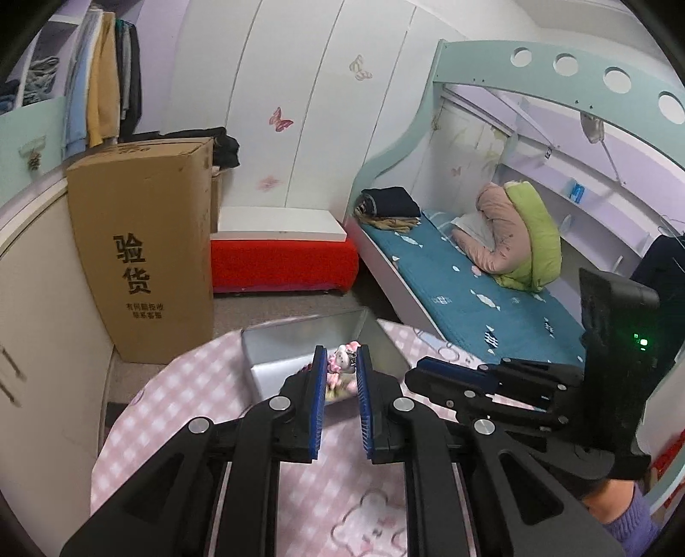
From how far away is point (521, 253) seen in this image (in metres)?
1.188

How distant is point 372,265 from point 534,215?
1.012 metres

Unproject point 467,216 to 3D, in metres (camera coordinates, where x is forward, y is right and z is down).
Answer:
(1.485, 0.768, -0.443)

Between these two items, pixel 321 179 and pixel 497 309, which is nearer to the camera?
pixel 497 309

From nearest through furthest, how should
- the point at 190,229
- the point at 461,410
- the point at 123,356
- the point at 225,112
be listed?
1. the point at 461,410
2. the point at 190,229
3. the point at 123,356
4. the point at 225,112

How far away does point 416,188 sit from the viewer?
165.1 cm

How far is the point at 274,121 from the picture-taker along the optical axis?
1.127 metres

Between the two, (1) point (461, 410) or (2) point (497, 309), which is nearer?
(1) point (461, 410)

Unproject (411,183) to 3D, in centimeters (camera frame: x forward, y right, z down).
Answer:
(161.4, 44.2, -68.5)

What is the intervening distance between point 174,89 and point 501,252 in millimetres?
1887

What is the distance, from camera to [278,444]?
0.064m

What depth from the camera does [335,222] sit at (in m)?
1.441

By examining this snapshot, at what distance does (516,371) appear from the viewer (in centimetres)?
15.3

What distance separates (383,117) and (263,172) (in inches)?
29.37

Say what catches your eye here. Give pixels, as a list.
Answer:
- pink charm (340, 359)

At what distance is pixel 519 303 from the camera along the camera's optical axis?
1.183m

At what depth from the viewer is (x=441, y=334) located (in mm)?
892

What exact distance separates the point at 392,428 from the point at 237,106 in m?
1.429
